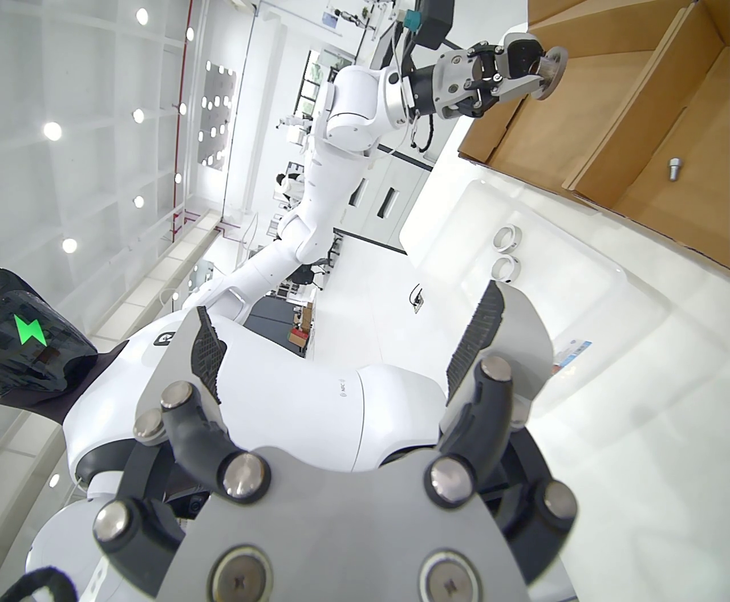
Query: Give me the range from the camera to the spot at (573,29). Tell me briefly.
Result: The camera is separated from the spot at (573,29) by 35.6 centimeters.
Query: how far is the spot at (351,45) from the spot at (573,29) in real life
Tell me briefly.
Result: Going straight from the spot at (573,29) to the spot at (351,45) covers 685.0 centimeters.
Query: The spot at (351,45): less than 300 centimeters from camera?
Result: no
